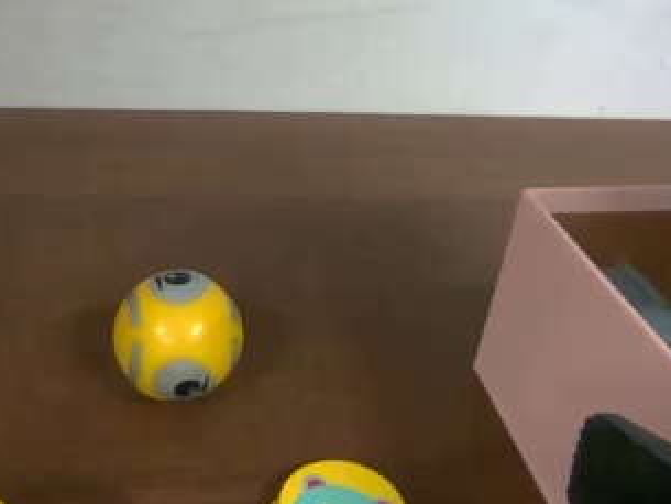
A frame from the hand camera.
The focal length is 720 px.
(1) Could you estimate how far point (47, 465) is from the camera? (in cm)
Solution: about 29.1 centimeters
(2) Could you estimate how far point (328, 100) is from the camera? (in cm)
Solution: about 62.5 centimeters
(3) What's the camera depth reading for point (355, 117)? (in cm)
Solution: about 62.6 centimeters
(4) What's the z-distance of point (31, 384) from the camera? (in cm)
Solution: about 32.6 centimeters
